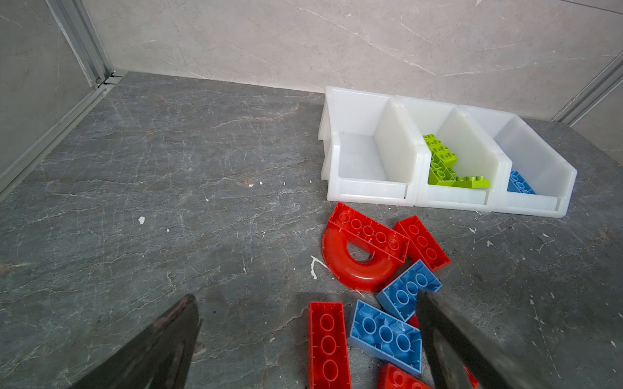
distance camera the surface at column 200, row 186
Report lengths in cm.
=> It's roughly 30 cm from the lens.
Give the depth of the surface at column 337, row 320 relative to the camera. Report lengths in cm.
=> Estimated at 21 cm.
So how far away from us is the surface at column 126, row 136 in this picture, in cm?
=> Roughly 33 cm.
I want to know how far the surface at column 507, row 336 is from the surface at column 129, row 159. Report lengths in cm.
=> 50 cm or so.
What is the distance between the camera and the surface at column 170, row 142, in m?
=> Estimated at 0.34 m.
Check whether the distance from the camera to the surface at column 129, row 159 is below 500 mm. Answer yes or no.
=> Yes
